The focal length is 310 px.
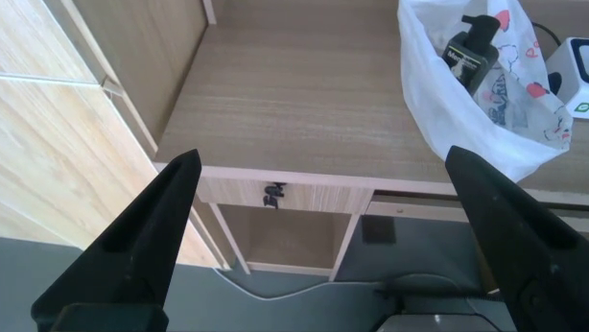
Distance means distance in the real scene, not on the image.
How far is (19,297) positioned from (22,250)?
0.170m

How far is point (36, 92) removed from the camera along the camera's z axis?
40.0cm

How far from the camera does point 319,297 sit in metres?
1.031

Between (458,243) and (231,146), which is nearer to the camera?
(231,146)

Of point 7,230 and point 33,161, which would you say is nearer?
point 33,161

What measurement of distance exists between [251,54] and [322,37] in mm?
140

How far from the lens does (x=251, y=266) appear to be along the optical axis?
1.020m

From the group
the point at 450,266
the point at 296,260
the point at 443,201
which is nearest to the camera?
the point at 443,201

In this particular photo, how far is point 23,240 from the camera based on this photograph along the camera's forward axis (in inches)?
41.81

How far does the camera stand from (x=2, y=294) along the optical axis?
1046 mm

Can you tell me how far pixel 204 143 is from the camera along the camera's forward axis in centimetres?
46.5

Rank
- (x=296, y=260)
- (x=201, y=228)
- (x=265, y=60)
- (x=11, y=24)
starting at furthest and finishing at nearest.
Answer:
(x=296, y=260) > (x=201, y=228) > (x=265, y=60) > (x=11, y=24)

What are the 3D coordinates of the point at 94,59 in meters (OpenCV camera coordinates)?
(-0.226, -0.121, 0.362)

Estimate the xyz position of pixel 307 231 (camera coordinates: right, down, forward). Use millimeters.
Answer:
(41, 213, 1026)

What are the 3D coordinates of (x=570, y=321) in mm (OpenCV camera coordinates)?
(62, 35, 72)

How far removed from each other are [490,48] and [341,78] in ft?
0.712

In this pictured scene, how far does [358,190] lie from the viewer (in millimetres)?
498

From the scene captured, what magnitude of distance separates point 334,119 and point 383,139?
0.261 ft

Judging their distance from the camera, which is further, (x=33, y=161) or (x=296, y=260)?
(x=296, y=260)

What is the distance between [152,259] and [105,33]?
0.369m

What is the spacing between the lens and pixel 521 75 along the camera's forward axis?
0.498m

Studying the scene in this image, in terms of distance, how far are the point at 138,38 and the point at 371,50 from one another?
389 millimetres

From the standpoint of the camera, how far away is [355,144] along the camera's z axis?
46.6 cm
